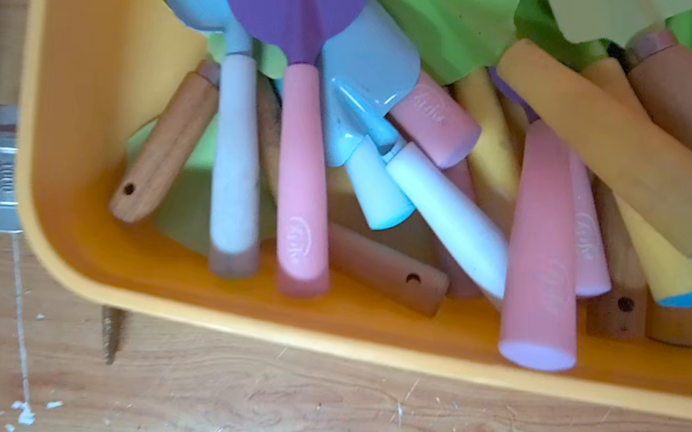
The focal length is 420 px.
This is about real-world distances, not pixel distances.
Between point (314, 156) and point (113, 141), the distance is 0.124 m.
Comparing point (395, 378) with point (622, 130), the object at greater depth is point (395, 378).
In camera coordinates, point (314, 156) has a depth of 0.196 m.
Checking point (526, 274) against point (113, 141), the farther from the camera turns out to be point (113, 141).
Point (0, 254) sits 0.244 m from the camera.
